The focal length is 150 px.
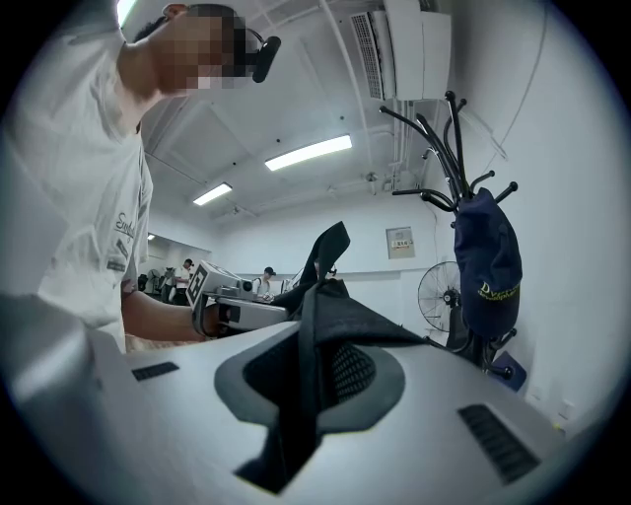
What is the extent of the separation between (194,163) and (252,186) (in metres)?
1.312

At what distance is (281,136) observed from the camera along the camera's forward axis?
1954 millimetres

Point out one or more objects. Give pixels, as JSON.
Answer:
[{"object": "bag", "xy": [314, 345]}, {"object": "rack", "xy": [456, 163]}]

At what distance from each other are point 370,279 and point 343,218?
1239 mm

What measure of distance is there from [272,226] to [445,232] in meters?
3.344

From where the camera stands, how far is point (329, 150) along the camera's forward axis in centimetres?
161.4

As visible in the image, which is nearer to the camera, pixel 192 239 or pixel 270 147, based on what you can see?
pixel 270 147

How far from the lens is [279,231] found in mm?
3302

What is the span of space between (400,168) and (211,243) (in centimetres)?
502.2

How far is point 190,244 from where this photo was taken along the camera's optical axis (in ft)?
11.003

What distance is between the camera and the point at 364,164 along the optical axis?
2267 millimetres

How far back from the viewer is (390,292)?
2.285 m

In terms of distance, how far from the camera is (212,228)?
13.018 feet

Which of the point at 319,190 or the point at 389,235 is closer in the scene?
the point at 389,235

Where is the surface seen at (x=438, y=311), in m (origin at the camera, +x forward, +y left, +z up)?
(1.458, -1.505, -0.753)

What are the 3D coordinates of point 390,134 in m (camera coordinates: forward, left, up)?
(1.607, -1.021, 1.571)

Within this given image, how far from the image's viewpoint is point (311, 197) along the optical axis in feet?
9.914

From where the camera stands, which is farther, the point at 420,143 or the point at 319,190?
the point at 319,190
